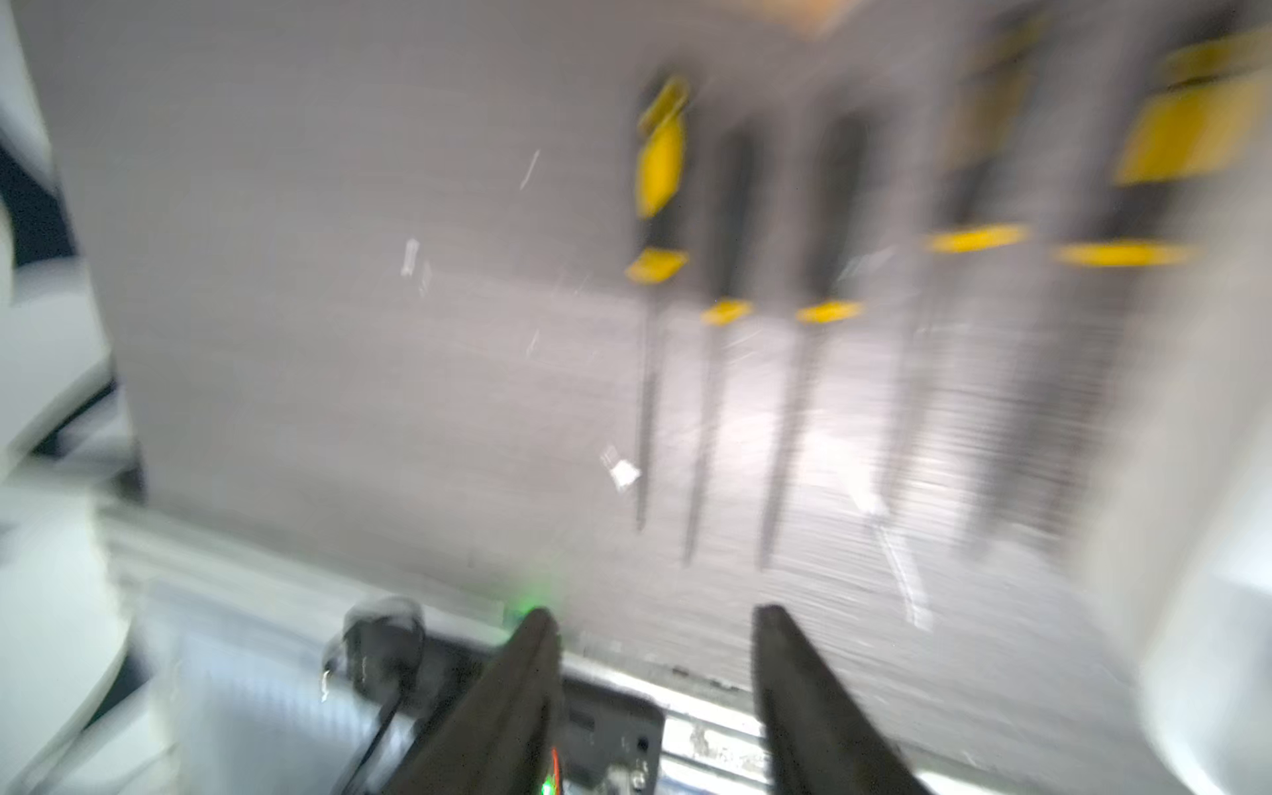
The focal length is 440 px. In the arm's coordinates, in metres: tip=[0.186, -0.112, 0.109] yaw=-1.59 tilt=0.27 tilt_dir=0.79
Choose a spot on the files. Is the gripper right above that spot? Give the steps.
Files: at (723, 313)
Spot straight below the gripper: (693, 443)
Gap right in the image ~ 0.010 m
Gap up in the image ~ 0.052 m
Image right, in the arm's axes = (cos(yaw), sin(yaw)) = (cos(-1.59), sin(-1.59)) = (-0.019, -1.000)
Image up, in the arm's axes = (-sin(yaw), cos(yaw)) = (1.000, -0.019)
Move = gap right * image right + gap up * image up = 0.010 * (-0.019, -1.000) + 0.052 * (1.000, -0.019) = (0.052, -0.011) m
Goal = tip + move = (0.186, -0.112) + (0.052, -0.011) = (0.238, -0.123) m
Distance to move = sqrt(0.052**2 + (-0.011)**2) = 0.053 m
Lined up (within 0.02 m)? 0.053 >= 0.02, so no
